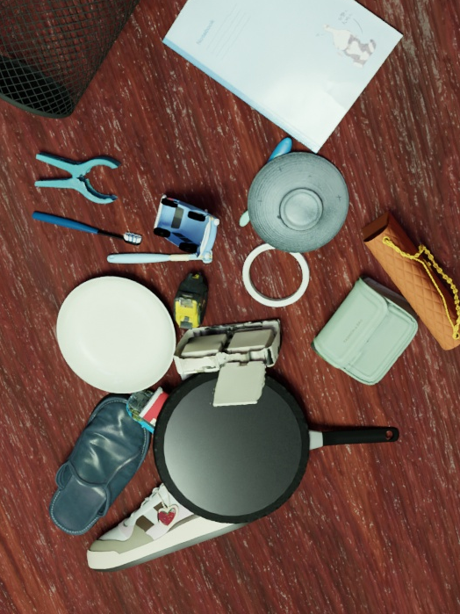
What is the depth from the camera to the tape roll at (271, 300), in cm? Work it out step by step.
Edges: (241, 275), (310, 275)
True size across the view ≈ 9.6 cm
Apparent size = 310 - 241 = 69 px
Focal length ≈ 810 px
Depth = focal length · true size / apparent size = 810 · 9.6 / 69 = 112.7 cm
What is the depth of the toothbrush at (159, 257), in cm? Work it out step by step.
Edges: (106, 258), (212, 258)
True size across the view ≈ 15.2 cm
Apparent size = 212 - 106 = 106 px
Depth = focal length · true size / apparent size = 810 · 15.2 / 106 = 116.2 cm
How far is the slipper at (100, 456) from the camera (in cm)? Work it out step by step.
Edges: (128, 395), (53, 523)
True size across the view ≈ 23.1 cm
Apparent size = √((128 - 53)² + (523 - 395)²) = 148 px
Depth = focal length · true size / apparent size = 810 · 23.1 / 148 = 126.4 cm
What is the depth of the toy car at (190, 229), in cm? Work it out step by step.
Edges: (155, 217), (215, 240)
True size across the view ≈ 8.5 cm
Apparent size = √((215 - 155)² + (240 - 217)²) = 64 px
Depth = focal length · true size / apparent size = 810 · 8.5 / 64 = 107.6 cm
